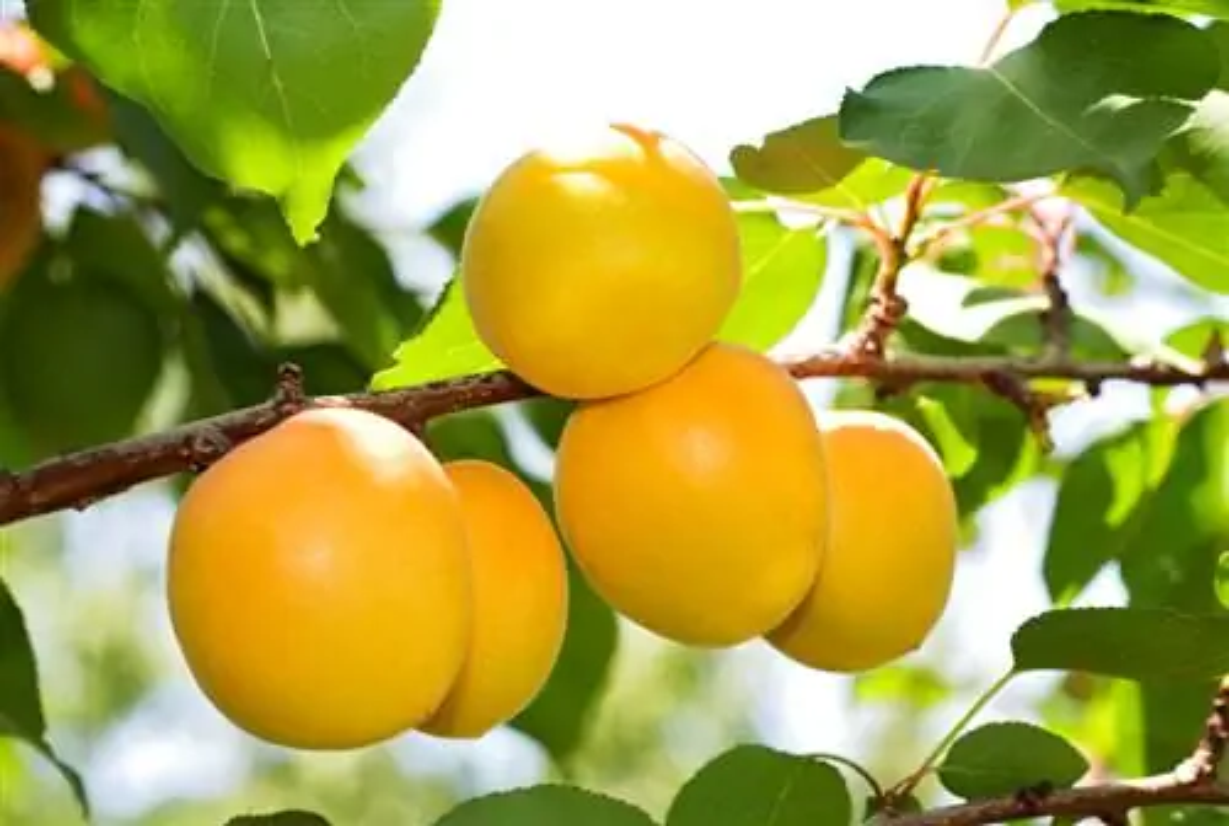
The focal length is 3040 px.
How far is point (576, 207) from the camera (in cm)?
46.4
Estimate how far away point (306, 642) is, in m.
0.432
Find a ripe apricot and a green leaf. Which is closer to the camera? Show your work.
Ripe apricot: pixel (323, 581), depth ~ 43.1 cm
Green leaf: pixel (1043, 102), depth ~ 47.8 cm
Depths: 43.1 < 47.8
Answer: ripe apricot
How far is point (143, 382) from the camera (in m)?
0.729
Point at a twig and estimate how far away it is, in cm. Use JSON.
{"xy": [888, 276], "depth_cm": 55.3}
